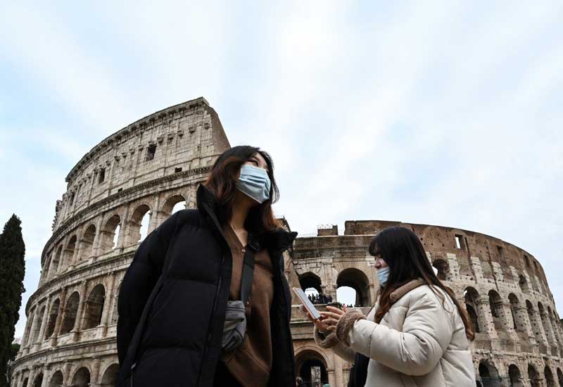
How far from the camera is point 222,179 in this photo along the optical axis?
86.0 inches

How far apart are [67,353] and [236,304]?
18.4 metres

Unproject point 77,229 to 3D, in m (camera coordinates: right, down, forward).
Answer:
(-11.84, 2.11, 21.12)

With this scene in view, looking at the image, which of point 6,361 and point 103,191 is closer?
point 6,361

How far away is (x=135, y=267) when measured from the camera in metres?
1.80

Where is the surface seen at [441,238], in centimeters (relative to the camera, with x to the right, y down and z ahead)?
(910, 258, 2066)

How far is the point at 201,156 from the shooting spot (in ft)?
60.9

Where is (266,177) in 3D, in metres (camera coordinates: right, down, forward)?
(-0.10, -0.10, 2.33)

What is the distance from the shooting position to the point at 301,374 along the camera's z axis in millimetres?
18578

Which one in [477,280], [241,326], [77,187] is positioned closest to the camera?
[241,326]

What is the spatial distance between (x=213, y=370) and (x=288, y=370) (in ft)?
1.85

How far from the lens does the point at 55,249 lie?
22828 millimetres

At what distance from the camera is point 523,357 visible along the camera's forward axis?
1883 centimetres

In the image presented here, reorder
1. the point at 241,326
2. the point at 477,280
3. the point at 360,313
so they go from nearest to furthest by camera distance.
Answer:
the point at 241,326
the point at 360,313
the point at 477,280

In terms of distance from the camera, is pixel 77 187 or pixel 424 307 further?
pixel 77 187

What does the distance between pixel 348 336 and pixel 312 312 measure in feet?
1.14

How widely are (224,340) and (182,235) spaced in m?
0.54

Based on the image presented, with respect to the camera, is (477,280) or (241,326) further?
(477,280)

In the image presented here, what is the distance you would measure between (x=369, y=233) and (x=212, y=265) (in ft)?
61.8

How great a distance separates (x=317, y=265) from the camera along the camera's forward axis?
17.8 meters

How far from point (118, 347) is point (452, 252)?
2154 centimetres

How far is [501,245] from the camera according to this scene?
2250 centimetres

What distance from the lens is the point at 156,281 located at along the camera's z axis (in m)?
1.82
